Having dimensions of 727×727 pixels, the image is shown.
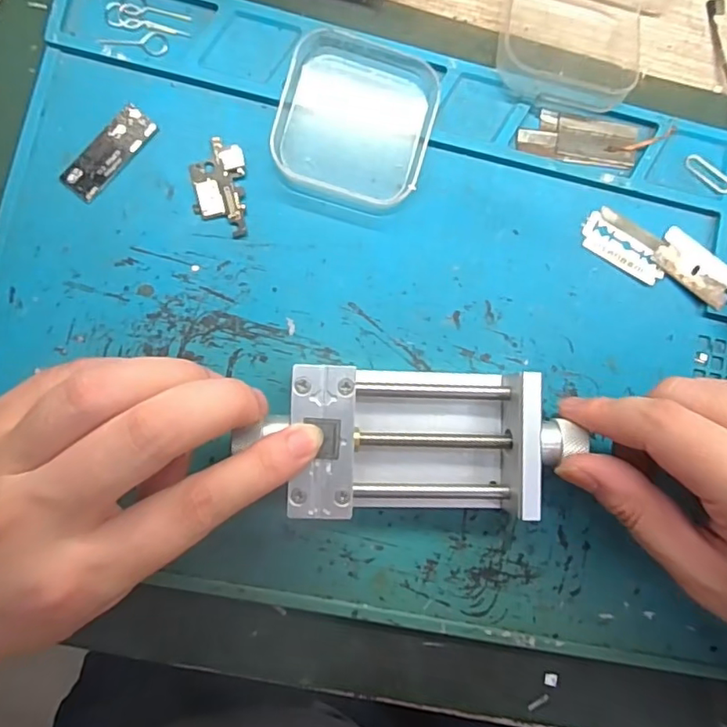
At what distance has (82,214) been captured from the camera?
23.0 centimetres

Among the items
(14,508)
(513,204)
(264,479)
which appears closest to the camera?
(14,508)

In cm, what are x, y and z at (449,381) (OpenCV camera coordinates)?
(3.7, 0.8, 23.4)

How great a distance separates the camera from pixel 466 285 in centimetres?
24.5

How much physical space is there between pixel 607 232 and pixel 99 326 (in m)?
0.227

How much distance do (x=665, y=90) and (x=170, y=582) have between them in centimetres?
31.5

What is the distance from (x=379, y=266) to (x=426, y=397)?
61 mm

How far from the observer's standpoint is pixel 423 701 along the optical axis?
23.2 centimetres

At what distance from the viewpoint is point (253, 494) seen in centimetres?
18.5

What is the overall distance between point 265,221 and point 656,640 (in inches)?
9.81

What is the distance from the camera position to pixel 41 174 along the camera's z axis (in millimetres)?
229

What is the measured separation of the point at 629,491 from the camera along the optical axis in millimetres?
203

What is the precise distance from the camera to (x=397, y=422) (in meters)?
0.231

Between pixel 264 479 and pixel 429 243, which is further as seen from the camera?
pixel 429 243

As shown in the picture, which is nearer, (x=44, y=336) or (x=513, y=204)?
(x=44, y=336)

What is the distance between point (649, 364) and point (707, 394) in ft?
0.192

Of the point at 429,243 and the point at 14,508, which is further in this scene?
the point at 429,243

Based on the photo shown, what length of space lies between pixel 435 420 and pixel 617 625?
0.120 m

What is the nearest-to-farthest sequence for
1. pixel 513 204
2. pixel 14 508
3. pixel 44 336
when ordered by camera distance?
pixel 14 508 → pixel 44 336 → pixel 513 204

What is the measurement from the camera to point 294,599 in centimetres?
22.8

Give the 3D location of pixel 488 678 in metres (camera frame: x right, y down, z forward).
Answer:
(0.053, 0.134, 0.235)

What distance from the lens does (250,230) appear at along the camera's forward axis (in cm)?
23.7

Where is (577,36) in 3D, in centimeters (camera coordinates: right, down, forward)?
(10.3, -15.7, 26.3)
